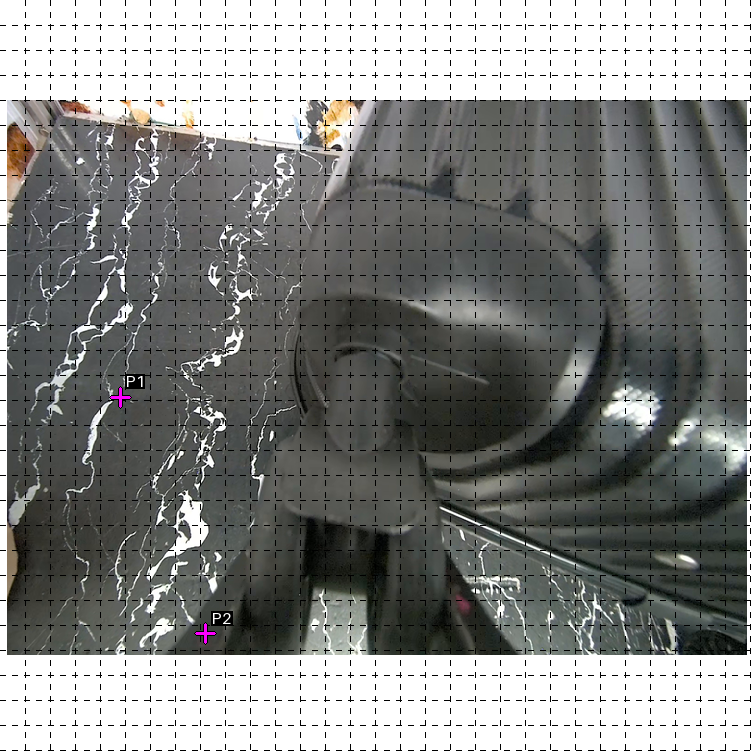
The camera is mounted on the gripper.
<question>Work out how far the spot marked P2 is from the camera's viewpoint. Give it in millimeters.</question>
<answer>about 52 mm</answer>
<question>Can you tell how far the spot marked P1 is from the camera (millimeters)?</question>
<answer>about 244 mm</answer>
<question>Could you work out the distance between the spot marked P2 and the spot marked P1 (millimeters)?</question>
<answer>about 271 mm</answer>
